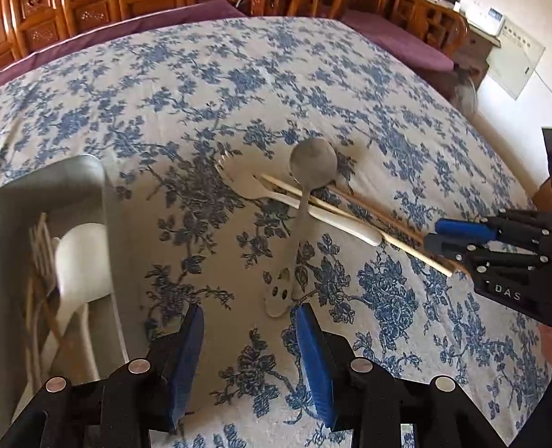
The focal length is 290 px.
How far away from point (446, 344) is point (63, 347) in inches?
11.48

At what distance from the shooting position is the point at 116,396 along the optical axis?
0.186 feet

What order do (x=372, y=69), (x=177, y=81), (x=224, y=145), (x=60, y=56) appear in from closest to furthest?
(x=224, y=145) < (x=177, y=81) < (x=372, y=69) < (x=60, y=56)

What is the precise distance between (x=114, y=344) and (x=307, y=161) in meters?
0.214

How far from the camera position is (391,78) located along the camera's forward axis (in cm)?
42.5

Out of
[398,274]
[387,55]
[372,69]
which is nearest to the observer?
[398,274]

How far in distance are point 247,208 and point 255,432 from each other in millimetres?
167

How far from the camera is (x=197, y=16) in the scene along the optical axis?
30.63 inches

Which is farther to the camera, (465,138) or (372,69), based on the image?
(372,69)

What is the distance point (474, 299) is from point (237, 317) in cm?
21.6

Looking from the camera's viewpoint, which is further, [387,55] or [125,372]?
[387,55]

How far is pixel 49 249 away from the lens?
0.181 meters

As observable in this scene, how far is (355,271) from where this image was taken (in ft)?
0.706

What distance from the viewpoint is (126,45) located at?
1.309 ft

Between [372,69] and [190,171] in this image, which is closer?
[190,171]

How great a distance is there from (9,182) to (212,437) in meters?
0.243

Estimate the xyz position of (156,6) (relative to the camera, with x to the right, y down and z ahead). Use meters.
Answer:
(-0.438, -0.867, 0.817)

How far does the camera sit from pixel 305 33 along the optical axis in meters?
0.485

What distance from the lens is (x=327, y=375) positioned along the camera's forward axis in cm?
7.7

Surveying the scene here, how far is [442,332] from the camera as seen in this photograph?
19.6 centimetres

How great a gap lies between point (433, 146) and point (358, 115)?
0.110 meters

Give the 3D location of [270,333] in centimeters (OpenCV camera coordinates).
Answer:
(-0.3, 7.2, 18.1)

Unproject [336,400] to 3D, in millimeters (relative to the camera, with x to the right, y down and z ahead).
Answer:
(18, 48, 67)
